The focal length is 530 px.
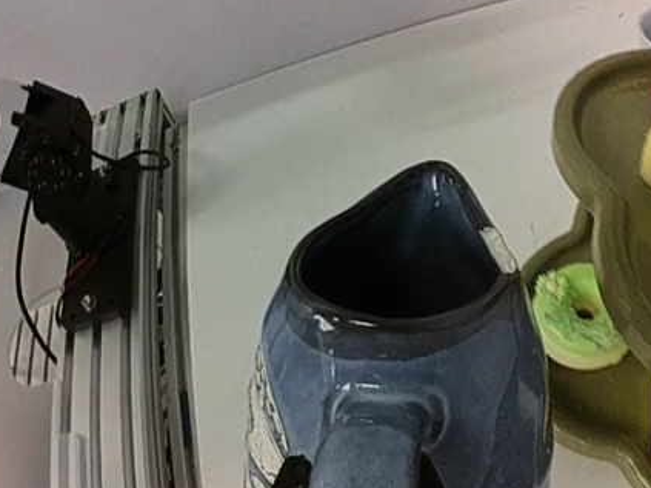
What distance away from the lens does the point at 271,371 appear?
0.366ft

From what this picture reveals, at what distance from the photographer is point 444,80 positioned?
49.9 cm

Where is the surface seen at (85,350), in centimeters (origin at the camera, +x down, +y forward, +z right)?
(8.9, 40.4, -19.9)

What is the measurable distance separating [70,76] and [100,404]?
1.243 ft

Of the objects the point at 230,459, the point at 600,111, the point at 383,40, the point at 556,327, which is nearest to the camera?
the point at 600,111

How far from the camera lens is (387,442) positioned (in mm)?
79

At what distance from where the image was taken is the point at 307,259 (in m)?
0.123

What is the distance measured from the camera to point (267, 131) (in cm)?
52.2

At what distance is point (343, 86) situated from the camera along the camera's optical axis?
53.3cm

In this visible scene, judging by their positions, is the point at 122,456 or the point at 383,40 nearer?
the point at 122,456

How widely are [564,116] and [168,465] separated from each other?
1.086ft

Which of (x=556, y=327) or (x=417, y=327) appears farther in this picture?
(x=556, y=327)

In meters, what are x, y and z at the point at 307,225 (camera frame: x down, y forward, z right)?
(-0.015, 0.433, -0.015)

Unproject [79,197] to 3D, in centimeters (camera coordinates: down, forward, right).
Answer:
(-3.6, 40.8, -20.5)

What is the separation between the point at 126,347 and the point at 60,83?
13.47 inches

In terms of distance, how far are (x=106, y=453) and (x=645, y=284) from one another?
1.160ft

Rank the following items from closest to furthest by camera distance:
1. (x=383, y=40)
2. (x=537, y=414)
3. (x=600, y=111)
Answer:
1. (x=537, y=414)
2. (x=600, y=111)
3. (x=383, y=40)

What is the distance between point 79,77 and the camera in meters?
0.549

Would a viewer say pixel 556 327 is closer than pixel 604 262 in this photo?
No

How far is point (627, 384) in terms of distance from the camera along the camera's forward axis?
0.907 feet

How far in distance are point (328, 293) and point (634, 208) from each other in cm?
15.1

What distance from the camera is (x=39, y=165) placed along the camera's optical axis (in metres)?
0.361

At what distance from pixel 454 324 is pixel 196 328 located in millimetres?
335
